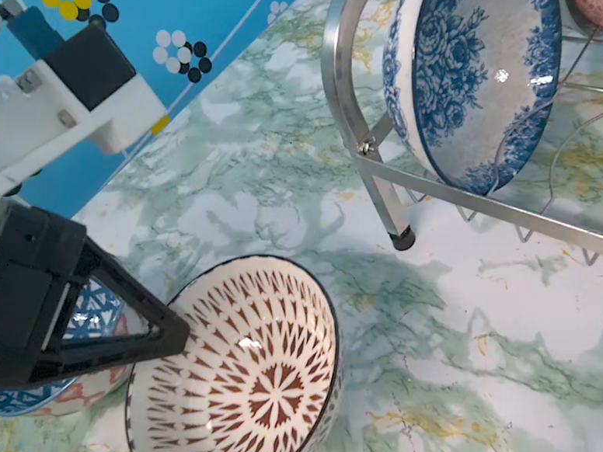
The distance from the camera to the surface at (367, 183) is 31.4 centimetres.
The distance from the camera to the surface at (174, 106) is 69.2 centimetres.
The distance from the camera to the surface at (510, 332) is 27.8 centimetres.
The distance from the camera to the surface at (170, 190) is 51.3 centimetres.
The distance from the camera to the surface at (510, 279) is 30.0 centimetres.
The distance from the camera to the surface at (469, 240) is 32.9 centimetres.
